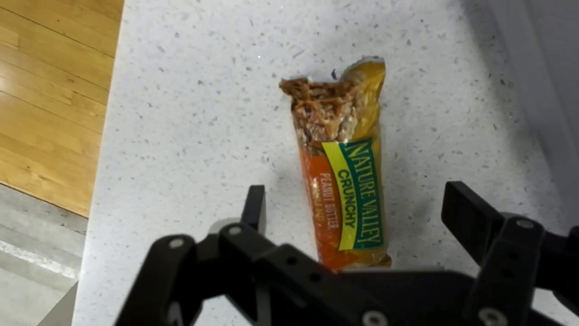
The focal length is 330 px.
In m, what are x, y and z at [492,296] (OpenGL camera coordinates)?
(0.045, -0.031, -0.075)

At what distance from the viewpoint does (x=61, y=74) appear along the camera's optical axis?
110.9cm

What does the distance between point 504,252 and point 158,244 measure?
10.3 cm

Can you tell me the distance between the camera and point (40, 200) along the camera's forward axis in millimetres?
1353

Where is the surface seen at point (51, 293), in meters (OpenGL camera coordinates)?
(-1.163, -0.646, -1.595)

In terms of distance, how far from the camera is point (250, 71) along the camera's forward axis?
17.2 centimetres

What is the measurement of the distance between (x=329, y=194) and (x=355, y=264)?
0.049 metres

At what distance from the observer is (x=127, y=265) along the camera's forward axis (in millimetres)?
244

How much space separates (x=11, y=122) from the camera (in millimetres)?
1210

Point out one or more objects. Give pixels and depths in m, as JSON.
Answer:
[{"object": "snack bar", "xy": [346, 181], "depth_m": 0.163}, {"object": "speckled white countertop", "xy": [203, 136], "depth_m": 0.192}]

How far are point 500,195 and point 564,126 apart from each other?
5.2 centimetres

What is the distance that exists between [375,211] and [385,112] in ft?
0.172

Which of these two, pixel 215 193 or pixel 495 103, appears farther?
pixel 215 193

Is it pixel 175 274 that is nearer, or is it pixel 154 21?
pixel 175 274

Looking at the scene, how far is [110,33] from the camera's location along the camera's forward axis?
1.034m

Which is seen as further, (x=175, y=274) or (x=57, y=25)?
(x=57, y=25)

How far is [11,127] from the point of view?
3.996 feet

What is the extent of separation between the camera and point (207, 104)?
7.21 inches
